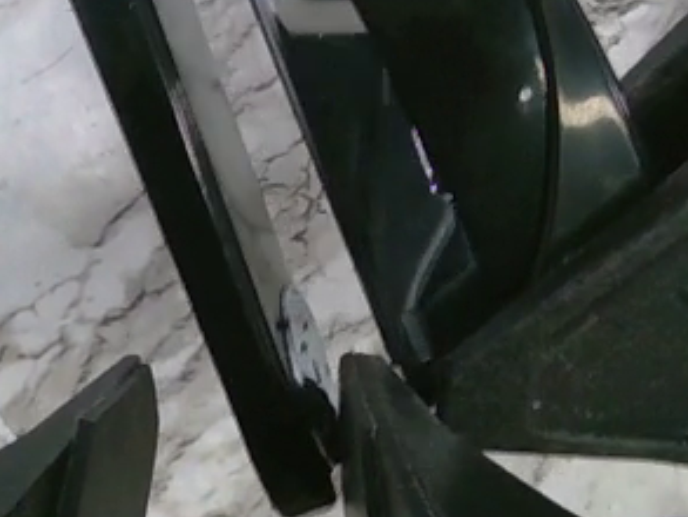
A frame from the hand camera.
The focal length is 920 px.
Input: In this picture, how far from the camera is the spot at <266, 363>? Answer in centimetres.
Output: 12.0
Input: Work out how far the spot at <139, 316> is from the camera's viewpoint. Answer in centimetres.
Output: 26.0
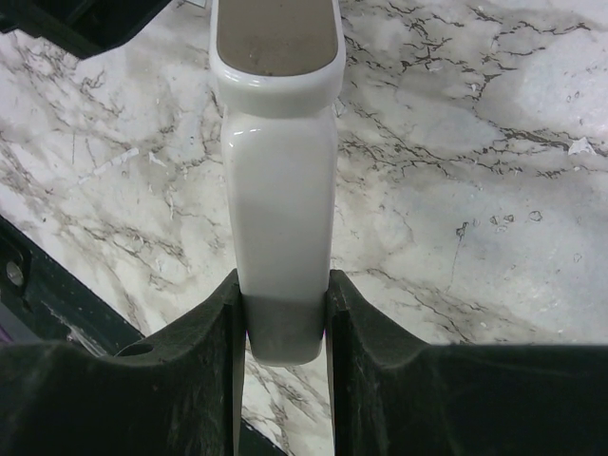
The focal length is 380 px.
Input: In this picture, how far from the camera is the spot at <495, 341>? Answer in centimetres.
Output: 21.6
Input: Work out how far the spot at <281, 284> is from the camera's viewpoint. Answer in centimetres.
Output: 11.5
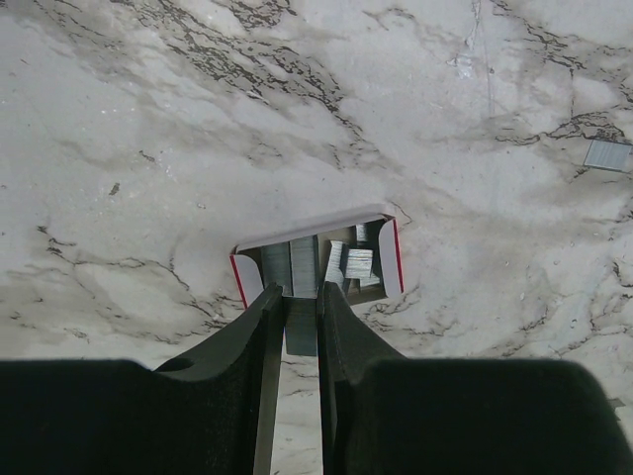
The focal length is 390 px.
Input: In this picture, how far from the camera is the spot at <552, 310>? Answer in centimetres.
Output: 20.9
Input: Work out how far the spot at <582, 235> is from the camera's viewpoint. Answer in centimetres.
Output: 19.3
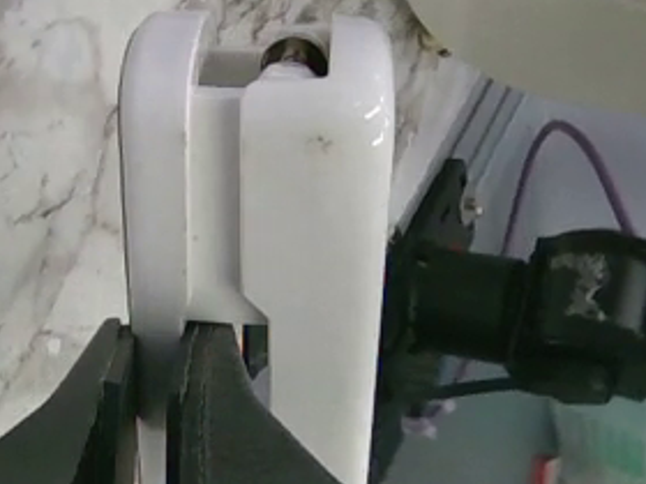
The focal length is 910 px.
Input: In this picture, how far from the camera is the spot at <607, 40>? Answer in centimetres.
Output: 45.1
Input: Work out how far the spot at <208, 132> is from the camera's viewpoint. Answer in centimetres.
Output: 12.2
